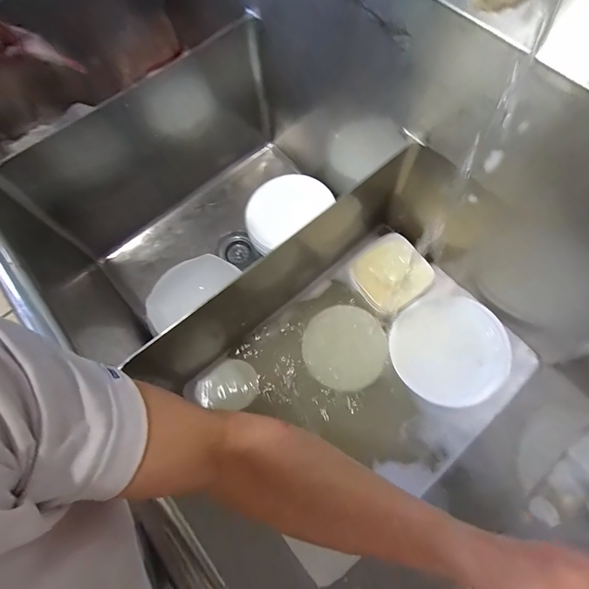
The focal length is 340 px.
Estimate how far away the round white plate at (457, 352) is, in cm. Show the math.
Edge pixels: (388, 350), (512, 350)
Physical size ≈ 25.9 cm
Apparent size = 512 − 388 = 124 px
Distance = focal length × physical size ÷ apparent size = 340 × 25.9 ÷ 124 = 71.0 cm
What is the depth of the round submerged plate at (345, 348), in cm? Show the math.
Edge pixels: (345, 304), (345, 392)
Physical size ≈ 19.1 cm
Apparent size = 392 − 304 = 88 px
Distance = focal length × physical size ÷ apparent size = 340 × 19.1 ÷ 88 = 73.8 cm
